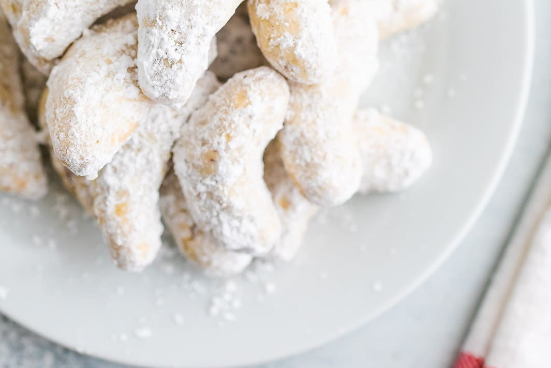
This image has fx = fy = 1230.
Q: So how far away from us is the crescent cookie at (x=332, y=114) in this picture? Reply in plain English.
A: Estimated at 396 mm.
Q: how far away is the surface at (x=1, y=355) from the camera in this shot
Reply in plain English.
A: Approximately 453 mm.
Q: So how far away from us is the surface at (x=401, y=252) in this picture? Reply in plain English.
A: It's 444 mm away.
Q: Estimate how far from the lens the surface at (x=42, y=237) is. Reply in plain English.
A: 433 mm.
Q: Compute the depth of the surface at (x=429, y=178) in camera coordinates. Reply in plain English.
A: 446 mm or so.
